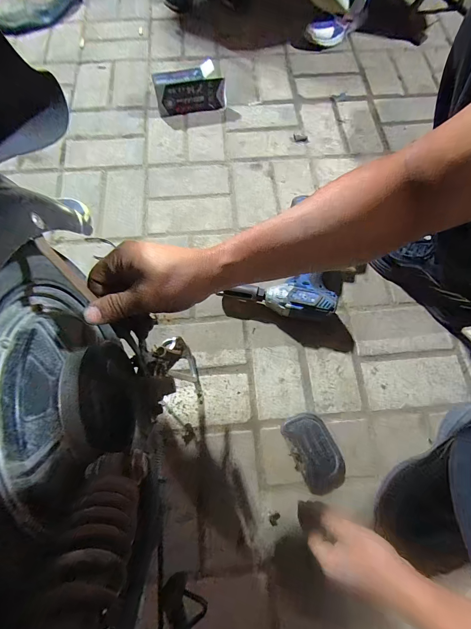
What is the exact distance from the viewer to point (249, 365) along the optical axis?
0.54 m

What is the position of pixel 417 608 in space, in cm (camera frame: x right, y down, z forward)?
(17.2, 27.8, 28.0)

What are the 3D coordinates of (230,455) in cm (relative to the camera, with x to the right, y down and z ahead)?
(-0.8, 23.7, 49.5)

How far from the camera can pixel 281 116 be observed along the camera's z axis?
0.76 meters

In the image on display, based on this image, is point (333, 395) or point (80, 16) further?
point (80, 16)

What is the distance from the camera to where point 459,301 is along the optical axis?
526mm

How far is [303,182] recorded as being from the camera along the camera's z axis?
69.4 centimetres

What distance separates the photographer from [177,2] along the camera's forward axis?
0.92 m

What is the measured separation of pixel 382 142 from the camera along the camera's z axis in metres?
0.74

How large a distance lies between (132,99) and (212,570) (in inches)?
39.98

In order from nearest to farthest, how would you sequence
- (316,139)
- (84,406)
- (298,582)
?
(84,406)
(298,582)
(316,139)

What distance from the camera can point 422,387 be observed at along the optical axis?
0.54 m

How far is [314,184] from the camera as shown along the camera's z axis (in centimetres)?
69.2

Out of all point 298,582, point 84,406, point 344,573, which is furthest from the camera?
point 298,582

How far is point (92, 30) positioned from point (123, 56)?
151 millimetres

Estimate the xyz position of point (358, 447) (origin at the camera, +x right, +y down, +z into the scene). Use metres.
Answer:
(0.207, 0.224, 0.496)

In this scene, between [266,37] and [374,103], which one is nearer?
[374,103]

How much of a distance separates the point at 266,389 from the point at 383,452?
0.716ft

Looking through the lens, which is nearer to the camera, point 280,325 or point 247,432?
point 247,432

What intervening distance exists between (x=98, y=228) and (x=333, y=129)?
0.62 meters

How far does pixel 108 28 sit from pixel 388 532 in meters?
1.38

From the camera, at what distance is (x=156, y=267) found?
25.0 cm

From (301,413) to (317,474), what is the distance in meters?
0.10
